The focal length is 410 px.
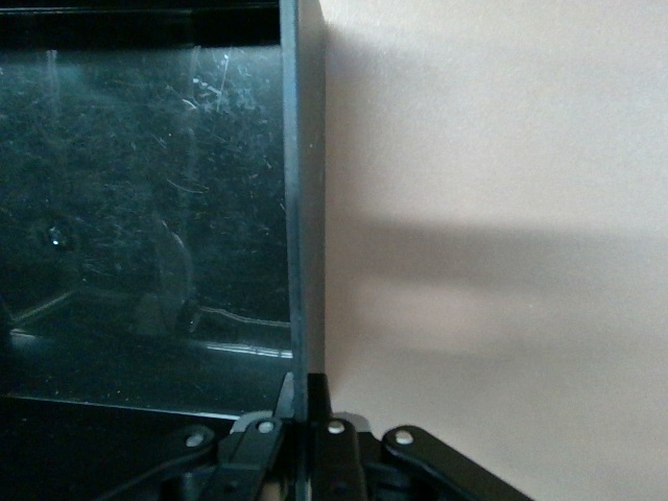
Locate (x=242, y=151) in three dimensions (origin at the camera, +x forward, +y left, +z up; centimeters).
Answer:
(20.9, 4.9, 5.2)

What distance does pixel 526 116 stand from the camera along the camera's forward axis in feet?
0.627

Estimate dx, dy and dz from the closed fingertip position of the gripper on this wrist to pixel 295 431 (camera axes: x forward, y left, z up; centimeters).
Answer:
(-3.6, 0.2, 0.3)

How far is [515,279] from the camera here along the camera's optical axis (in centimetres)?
20.9

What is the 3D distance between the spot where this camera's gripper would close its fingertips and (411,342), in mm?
80

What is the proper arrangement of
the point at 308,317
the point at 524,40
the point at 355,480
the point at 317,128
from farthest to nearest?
the point at 524,40
the point at 317,128
the point at 308,317
the point at 355,480

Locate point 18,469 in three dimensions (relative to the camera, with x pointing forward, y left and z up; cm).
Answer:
(20.9, 16.6, -11.3)

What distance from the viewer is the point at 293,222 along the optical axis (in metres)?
0.111

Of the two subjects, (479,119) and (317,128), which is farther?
(479,119)

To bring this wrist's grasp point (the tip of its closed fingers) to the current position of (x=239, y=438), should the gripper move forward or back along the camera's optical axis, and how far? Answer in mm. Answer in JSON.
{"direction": "back", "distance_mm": 50}

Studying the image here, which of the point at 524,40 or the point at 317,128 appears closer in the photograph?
the point at 317,128

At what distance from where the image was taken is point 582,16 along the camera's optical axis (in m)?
0.179

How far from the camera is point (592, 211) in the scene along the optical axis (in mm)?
197

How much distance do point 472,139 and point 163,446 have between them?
17.9cm

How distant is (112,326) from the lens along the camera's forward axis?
245 millimetres

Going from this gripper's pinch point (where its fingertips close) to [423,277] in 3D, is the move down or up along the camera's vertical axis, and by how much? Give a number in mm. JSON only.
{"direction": "up", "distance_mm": 47}

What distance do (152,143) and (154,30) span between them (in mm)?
54

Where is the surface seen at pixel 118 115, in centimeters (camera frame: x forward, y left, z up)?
(20.9, 11.4, 7.1)

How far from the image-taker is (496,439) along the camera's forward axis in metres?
0.230

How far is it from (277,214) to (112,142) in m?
0.096

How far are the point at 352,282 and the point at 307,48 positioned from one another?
127 millimetres

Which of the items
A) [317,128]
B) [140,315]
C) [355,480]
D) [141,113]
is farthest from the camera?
[140,315]

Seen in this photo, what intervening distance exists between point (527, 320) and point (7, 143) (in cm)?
29.6

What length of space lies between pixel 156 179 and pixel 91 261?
0.067 m

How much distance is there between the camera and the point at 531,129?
0.192 metres

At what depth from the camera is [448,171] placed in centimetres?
20.1

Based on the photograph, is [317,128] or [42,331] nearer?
[317,128]
